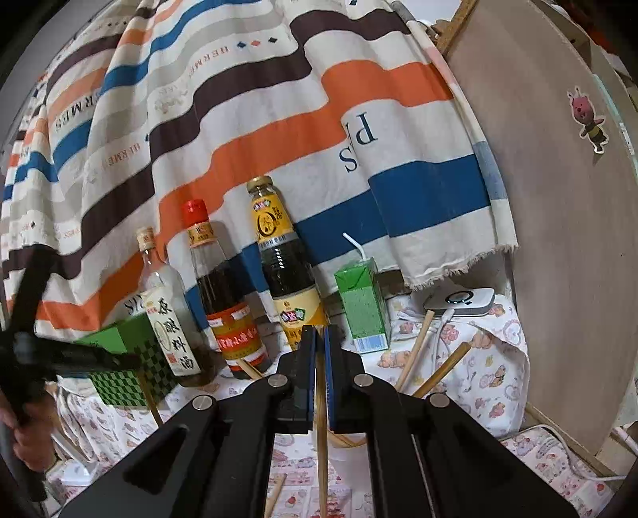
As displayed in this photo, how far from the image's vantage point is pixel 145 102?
11.95 inches

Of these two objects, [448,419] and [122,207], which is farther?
[122,207]

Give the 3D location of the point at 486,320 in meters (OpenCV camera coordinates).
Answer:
(0.209, 0.065, 0.249)

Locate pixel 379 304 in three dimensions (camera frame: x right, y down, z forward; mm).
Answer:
(70, 41, 278)

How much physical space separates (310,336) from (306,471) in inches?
11.76

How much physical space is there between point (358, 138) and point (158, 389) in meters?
0.43

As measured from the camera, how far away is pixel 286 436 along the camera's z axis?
285mm

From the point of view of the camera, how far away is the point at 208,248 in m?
0.30

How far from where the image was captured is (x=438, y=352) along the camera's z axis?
267 mm

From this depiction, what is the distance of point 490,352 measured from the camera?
0.854 ft

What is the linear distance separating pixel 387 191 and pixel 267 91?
0.773 feet

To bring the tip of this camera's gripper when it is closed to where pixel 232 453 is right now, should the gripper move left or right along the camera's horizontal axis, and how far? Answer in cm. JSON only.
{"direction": "left", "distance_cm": 2.3}

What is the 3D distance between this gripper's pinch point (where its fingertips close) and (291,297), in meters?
0.15

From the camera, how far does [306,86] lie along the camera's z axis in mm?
289

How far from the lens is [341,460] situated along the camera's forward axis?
18.3cm

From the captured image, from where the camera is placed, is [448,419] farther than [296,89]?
No

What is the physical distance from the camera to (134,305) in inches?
15.67

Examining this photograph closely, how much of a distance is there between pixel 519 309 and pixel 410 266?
0.18 metres

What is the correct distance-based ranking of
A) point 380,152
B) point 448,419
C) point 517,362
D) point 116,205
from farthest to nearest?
point 116,205 > point 517,362 > point 380,152 > point 448,419

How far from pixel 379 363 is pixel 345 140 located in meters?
0.29

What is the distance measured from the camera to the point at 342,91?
213mm

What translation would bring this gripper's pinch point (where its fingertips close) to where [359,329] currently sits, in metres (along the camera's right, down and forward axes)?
(0.046, 0.036, 0.154)

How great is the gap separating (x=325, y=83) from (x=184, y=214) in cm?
25.3

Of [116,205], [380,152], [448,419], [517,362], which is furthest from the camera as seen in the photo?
[116,205]

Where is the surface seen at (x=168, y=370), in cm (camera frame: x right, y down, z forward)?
(-25.1, 17.0, 32.4)

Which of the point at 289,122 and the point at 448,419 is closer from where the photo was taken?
the point at 448,419

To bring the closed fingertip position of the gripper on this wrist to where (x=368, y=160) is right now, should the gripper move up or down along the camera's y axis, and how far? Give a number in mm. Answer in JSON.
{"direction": "up", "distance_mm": 144}
